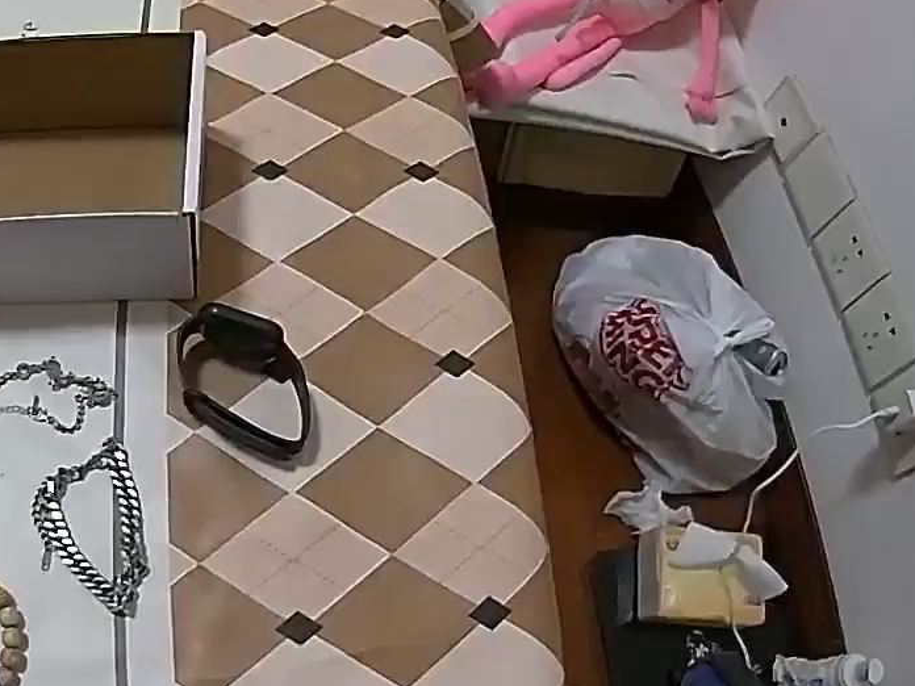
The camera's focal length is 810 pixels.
Query: Which of the tied plastic bag seen at (661, 337) or the black watch would throw a shadow covering more area if both stood equally far from a single light?
Result: the tied plastic bag
Query: Suppose you set the black watch and the tied plastic bag seen at (661, 337) one over the other. Which one could fully conceal the other beneath it, the black watch or the tied plastic bag seen at (661, 337)?
Result: the tied plastic bag
Query: Viewed in portrait after a clockwise quarter-turn, does the black watch lie toward the bottom or top?
Result: top
